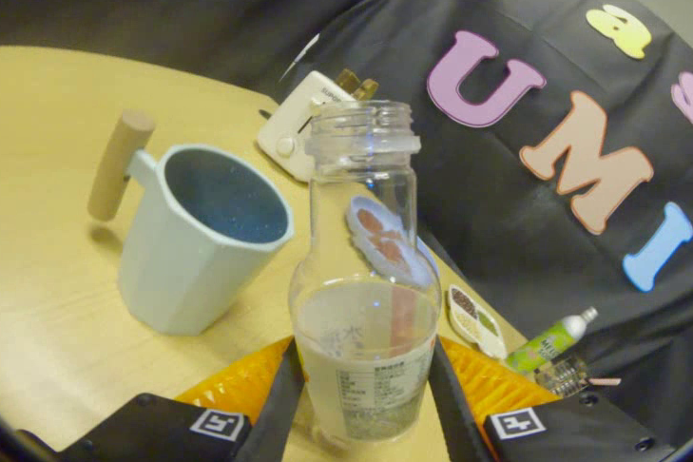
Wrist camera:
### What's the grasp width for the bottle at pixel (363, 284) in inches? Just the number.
2.1

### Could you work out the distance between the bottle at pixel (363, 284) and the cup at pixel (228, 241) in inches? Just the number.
2.8

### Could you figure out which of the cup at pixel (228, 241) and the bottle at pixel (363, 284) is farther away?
cup

